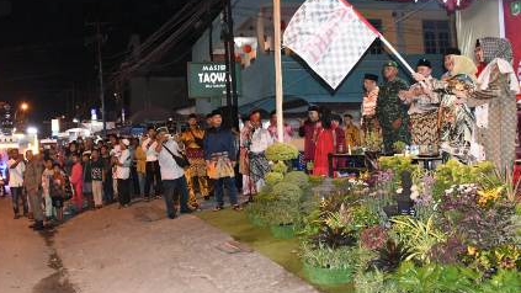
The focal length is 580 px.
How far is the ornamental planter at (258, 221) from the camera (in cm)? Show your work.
Edge pixels: (248, 217), (266, 223)
Actual size ≈ 31.8 cm
Size in pixels = √((266 - 248)² + (223 - 217)²) = 19 px
Depth = focal length · actual size / size in pixels = 580 · 31.8 / 19 = 970.7 cm
